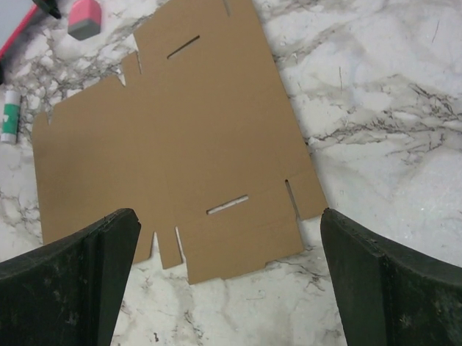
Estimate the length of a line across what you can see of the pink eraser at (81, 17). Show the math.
Actual size ≈ 4.5 cm
Edges: (69, 17), (100, 19)
Size in pixels = √((100 - 69)² + (19 - 17)²) = 31 px
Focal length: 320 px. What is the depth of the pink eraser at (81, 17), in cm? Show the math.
Depth = focal length × actual size / size in pixels = 320 × 4.5 / 31 = 46.5 cm
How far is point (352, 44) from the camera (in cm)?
29.5
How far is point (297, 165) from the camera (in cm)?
29.5
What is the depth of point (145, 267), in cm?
35.4
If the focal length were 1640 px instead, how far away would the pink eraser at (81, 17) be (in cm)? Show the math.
Depth = focal length × actual size / size in pixels = 1640 × 4.5 / 31 = 238.1 cm
